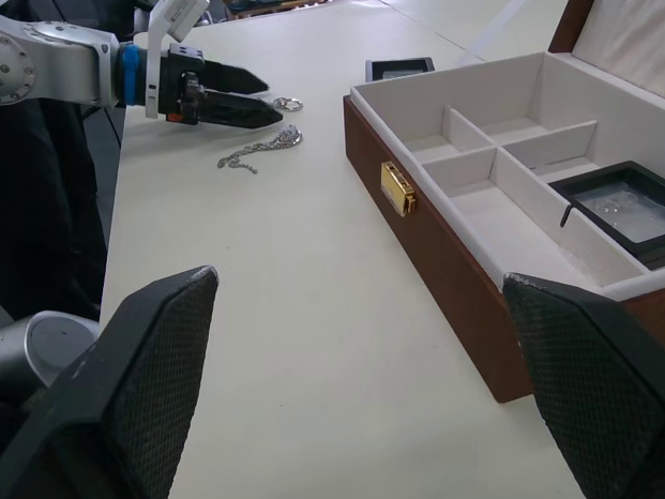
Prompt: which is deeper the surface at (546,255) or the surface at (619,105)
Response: The surface at (619,105)

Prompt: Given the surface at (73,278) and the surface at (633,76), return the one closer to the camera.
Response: The surface at (633,76)

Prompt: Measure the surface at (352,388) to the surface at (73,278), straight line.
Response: 827 millimetres

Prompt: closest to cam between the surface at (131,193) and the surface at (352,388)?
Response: The surface at (352,388)

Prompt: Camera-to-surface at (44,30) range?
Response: 320 millimetres

